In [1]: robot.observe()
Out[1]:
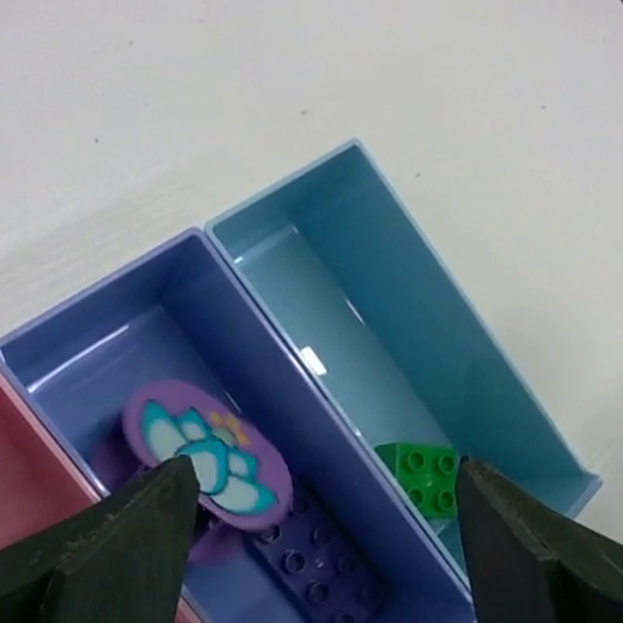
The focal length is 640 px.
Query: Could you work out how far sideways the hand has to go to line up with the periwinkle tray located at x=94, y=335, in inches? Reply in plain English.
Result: It comes to 3.6 inches left.
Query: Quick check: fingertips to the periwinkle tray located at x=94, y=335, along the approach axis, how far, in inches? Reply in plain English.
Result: About 3.6 inches.
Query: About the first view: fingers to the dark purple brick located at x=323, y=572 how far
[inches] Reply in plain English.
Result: Around 5.1 inches to the dark purple brick located at x=323, y=572.
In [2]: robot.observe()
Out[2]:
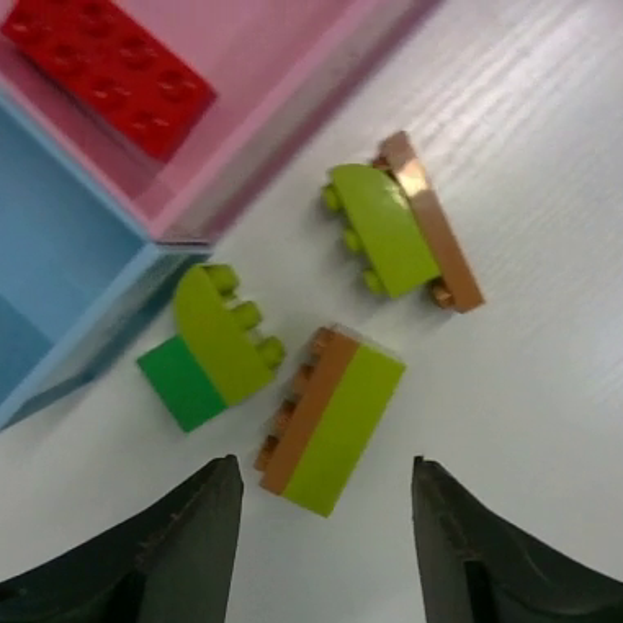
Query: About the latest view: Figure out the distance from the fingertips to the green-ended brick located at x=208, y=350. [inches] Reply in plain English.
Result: It's 3.6 inches.
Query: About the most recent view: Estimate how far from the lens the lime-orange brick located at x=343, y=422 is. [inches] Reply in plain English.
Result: About 9.0 inches.
